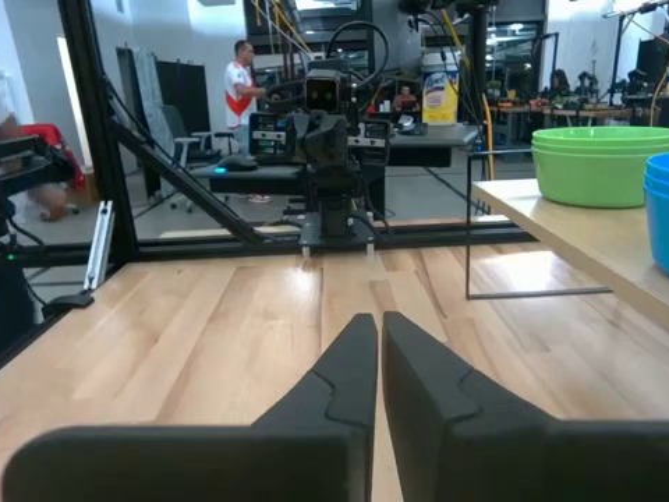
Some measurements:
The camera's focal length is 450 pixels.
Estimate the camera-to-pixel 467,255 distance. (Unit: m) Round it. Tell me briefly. The range from the camera to pixel 467,255 is 0.63 m.
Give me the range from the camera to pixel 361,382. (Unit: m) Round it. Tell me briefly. Pixel 361,382 sits 0.07 m from the camera.
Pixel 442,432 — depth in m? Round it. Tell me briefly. In this image, the depth of pixel 442,432 is roughly 0.06 m.
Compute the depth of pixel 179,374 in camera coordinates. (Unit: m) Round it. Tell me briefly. From where the picture was taken, pixel 179,374 is about 0.44 m away.
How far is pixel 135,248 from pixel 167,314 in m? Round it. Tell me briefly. distance from pixel 135,248 to pixel 167,314 is roughly 0.25 m
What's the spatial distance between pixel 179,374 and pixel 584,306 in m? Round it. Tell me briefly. Measured in 3D, the distance from pixel 179,374 to pixel 584,306 is 0.46 m.
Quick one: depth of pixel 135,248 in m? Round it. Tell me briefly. Pixel 135,248 lies at roughly 0.76 m from the camera.
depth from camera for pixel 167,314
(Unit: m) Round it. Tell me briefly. Measured from the camera, pixel 167,314 is 0.56 m away.
